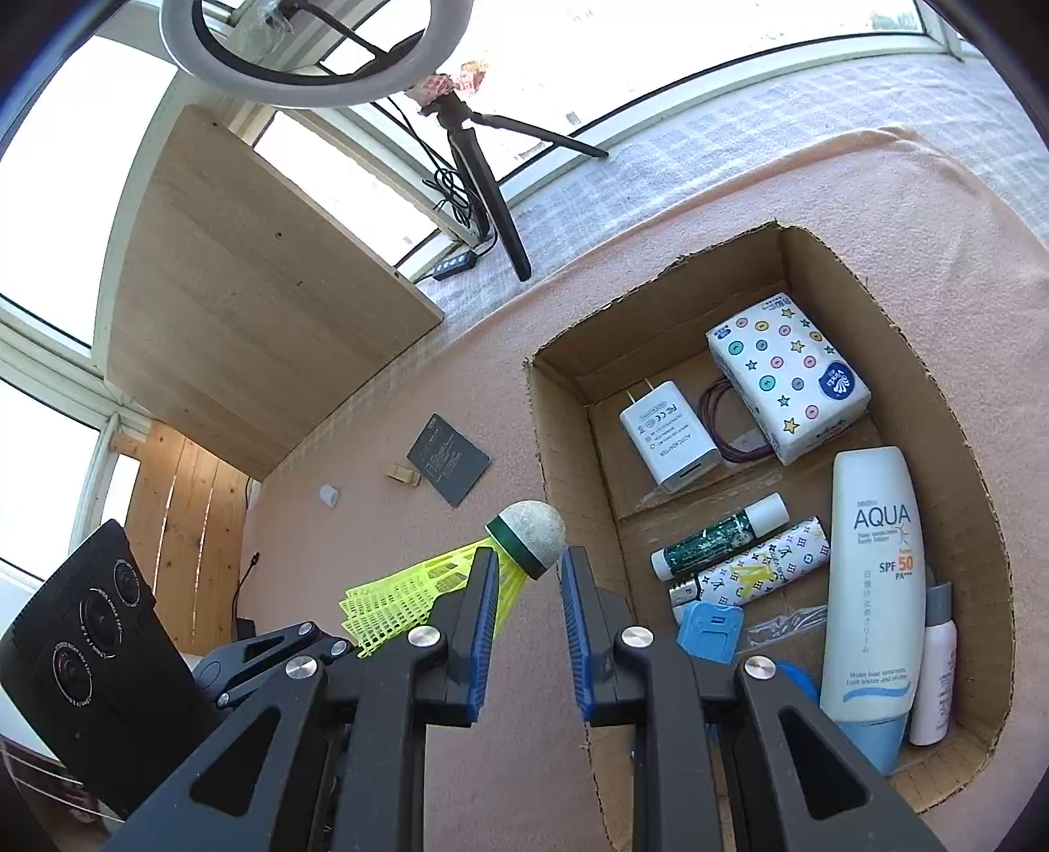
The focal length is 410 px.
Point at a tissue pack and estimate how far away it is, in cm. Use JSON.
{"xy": [787, 374], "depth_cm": 15.2}
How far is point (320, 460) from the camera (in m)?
0.51
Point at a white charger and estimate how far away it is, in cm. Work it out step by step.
Position in the image: (669, 436)
Endpoints: (643, 396), (696, 481)
Apparent size = sqrt((696 - 643)^2 + (481 - 396)^2) = 100 px
Actual size: about 5.1 cm
Depth = focal length * actual size / apparent size = 410 * 5.1 / 100 = 20.9 cm
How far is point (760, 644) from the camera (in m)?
0.15
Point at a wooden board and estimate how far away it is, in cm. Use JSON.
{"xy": [263, 315], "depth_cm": 39.6}
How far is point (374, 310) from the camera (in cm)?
40.8
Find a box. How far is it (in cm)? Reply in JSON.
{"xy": [564, 459], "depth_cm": 20.6}
